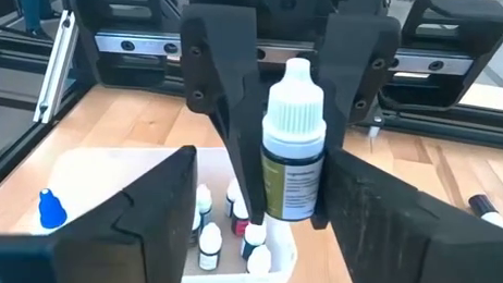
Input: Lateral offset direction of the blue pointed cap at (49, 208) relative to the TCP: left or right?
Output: I'm going with left.
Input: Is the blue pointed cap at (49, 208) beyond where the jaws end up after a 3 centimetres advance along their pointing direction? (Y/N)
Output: Y
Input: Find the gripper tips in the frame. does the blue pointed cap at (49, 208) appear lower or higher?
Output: The blue pointed cap at (49, 208) is lower in the frame.
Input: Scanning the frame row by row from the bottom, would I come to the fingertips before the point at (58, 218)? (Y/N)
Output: N.
